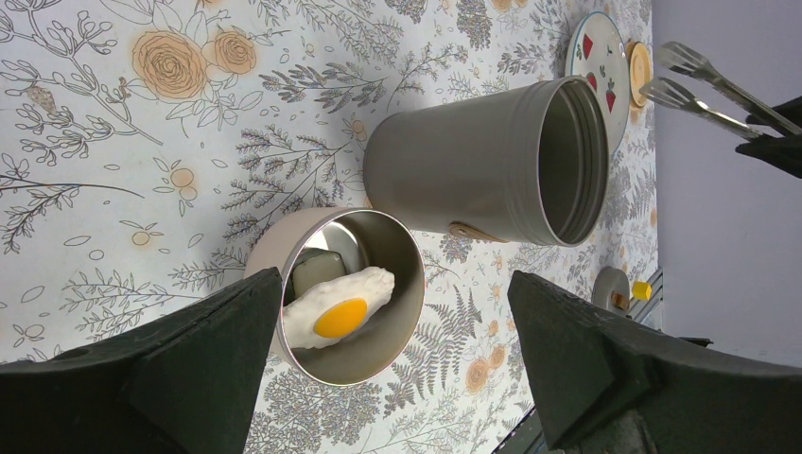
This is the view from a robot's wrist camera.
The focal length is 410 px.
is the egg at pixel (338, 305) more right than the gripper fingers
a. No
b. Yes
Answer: a
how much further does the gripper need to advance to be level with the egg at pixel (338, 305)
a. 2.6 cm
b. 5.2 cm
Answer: b
